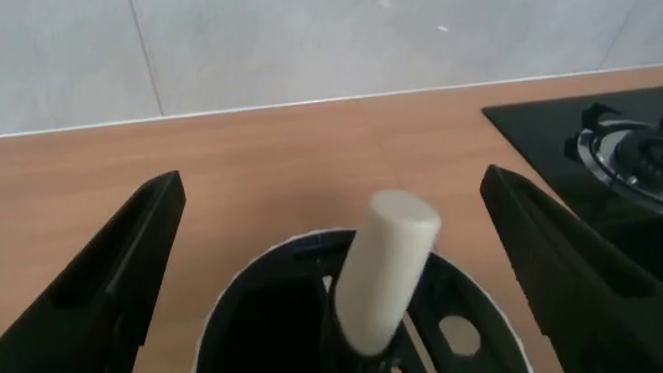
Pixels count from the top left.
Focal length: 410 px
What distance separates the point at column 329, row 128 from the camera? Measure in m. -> approximately 0.648m
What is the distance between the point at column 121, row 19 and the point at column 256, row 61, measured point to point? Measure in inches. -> approximately 7.6in
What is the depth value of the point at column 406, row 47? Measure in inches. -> approximately 26.2in
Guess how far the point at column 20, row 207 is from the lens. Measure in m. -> approximately 0.466m
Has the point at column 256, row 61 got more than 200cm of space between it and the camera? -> no
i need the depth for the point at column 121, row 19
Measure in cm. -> approximately 52.0cm
